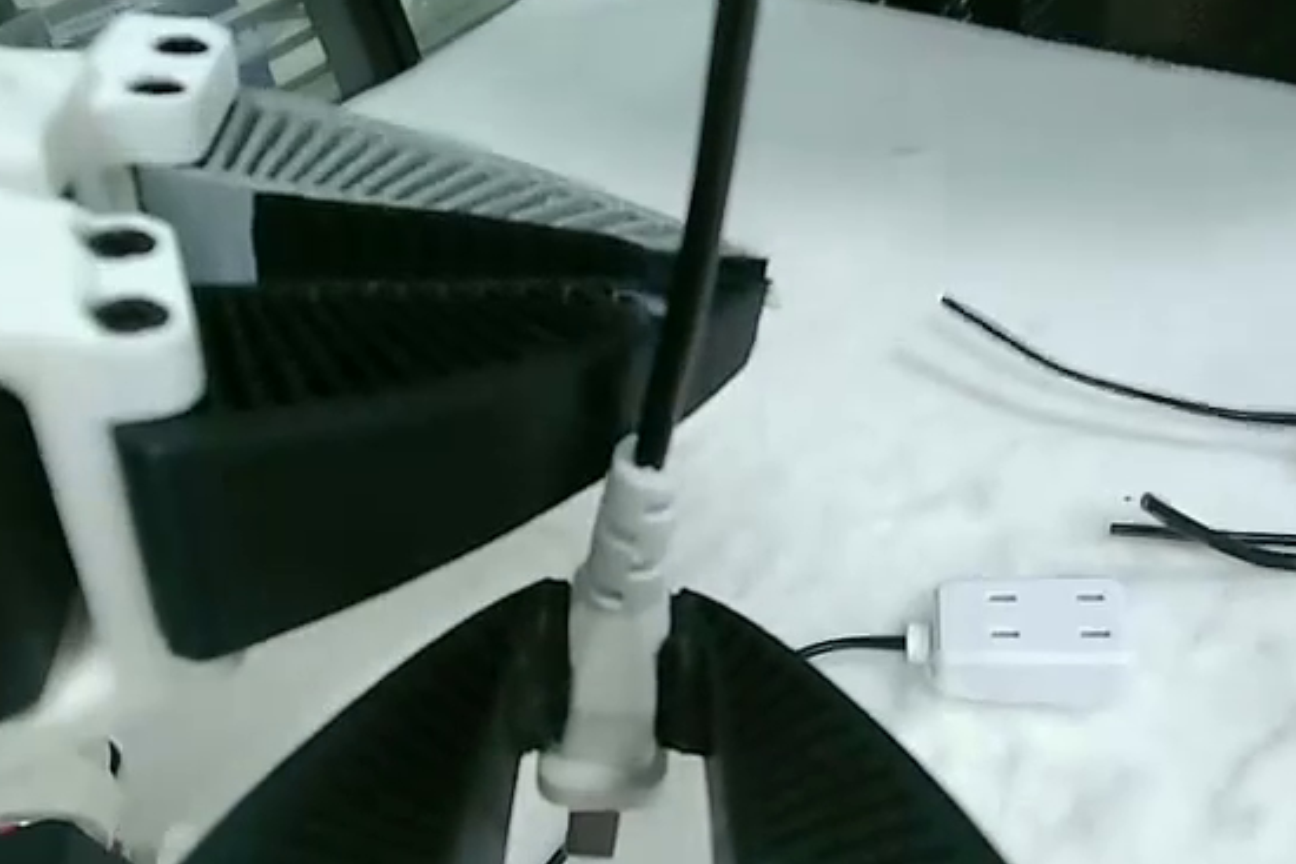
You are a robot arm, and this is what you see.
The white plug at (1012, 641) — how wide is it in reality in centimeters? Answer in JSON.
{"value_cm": 3.4}
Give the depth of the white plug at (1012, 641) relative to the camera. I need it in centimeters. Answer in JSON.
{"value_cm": 28.5}
